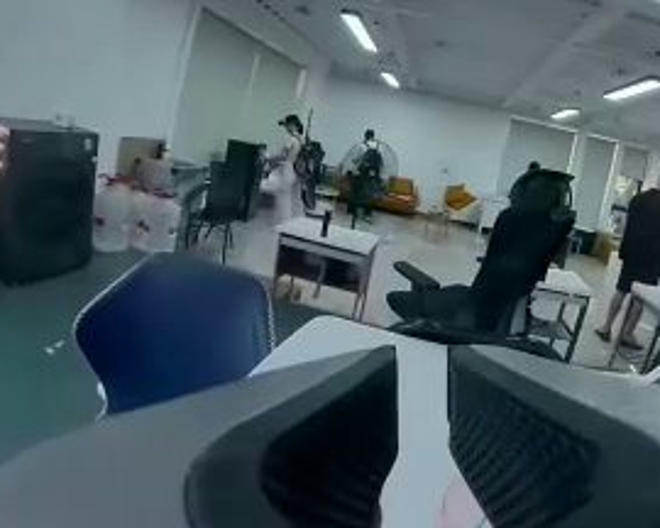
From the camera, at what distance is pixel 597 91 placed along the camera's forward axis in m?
3.327

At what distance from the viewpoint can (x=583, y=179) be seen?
12.849 feet

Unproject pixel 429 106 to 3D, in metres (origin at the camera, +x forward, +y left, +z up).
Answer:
(4.359, -1.253, 2.039)

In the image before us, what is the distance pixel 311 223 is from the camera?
2475 mm

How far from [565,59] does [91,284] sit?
14.264 ft

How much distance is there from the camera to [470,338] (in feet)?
2.363

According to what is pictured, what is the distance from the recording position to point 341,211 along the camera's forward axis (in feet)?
16.420

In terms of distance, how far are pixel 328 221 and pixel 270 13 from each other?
3.603 m

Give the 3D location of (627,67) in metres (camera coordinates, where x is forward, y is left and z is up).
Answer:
(2.549, -2.939, 1.868)

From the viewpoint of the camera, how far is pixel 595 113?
3.555 metres

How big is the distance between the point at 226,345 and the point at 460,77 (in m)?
4.494

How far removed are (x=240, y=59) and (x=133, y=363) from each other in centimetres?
441.0

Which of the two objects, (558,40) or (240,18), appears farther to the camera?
(240,18)

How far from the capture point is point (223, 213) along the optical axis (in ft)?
11.429

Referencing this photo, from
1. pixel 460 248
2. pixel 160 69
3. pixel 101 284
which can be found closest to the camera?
pixel 101 284

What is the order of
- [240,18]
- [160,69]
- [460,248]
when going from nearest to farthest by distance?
[160,69], [240,18], [460,248]

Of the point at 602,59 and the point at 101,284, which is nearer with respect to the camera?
the point at 101,284

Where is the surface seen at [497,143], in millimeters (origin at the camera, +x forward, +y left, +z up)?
(4208, -2134, 1514)

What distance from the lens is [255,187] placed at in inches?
182.15

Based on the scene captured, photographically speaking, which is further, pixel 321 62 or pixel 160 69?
pixel 321 62

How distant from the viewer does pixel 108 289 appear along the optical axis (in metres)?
0.768

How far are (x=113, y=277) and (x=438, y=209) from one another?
3.865 m

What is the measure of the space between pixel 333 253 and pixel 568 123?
3846 millimetres
